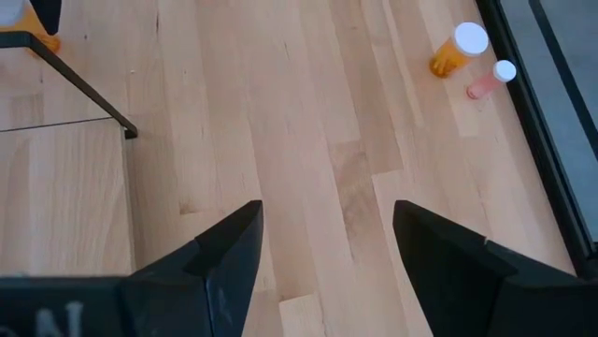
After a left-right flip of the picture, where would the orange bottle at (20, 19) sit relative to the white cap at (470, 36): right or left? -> right
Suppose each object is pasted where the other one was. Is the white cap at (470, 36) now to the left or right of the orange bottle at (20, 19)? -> left
